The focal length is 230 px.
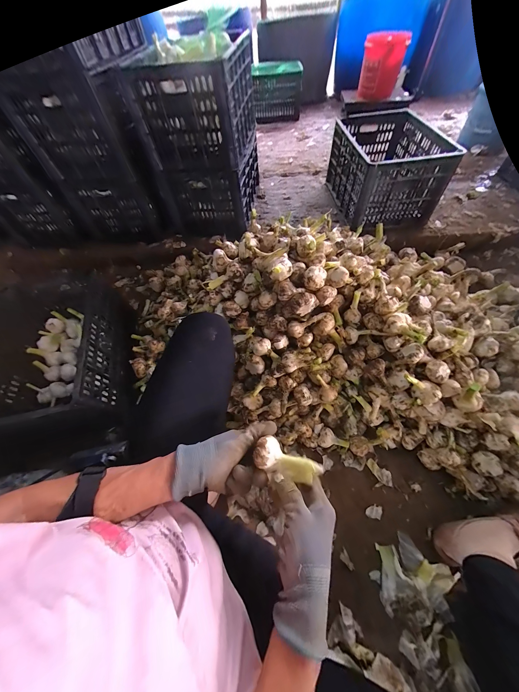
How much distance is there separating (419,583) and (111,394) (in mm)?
834

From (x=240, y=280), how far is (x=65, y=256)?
928 mm

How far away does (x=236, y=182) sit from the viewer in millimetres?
827

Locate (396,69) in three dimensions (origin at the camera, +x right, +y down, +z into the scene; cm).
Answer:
(93.5, -188.4, 156.0)

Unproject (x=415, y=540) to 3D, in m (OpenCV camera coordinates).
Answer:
(0.340, 0.422, 0.498)

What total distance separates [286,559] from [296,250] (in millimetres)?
572

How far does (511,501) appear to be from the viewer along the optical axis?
0.499m

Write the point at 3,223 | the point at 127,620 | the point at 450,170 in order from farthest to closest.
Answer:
the point at 3,223
the point at 450,170
the point at 127,620

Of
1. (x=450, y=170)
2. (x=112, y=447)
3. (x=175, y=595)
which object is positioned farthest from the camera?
(x=450, y=170)

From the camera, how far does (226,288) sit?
2.059ft

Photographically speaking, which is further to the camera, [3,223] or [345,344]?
[3,223]

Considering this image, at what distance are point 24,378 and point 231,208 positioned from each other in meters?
0.897

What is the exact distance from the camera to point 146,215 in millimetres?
931

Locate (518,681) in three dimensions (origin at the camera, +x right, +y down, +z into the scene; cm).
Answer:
(27.9, 36.1, 24.7)

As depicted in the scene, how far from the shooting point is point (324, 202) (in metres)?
1.093

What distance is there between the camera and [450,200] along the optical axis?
3.243 ft

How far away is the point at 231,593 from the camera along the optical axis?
10.60 inches

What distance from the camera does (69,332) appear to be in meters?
0.817

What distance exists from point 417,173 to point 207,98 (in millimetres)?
702

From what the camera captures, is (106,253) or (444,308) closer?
(444,308)

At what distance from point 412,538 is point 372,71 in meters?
2.519

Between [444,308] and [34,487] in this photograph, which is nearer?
[34,487]

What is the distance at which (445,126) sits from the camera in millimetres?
1561
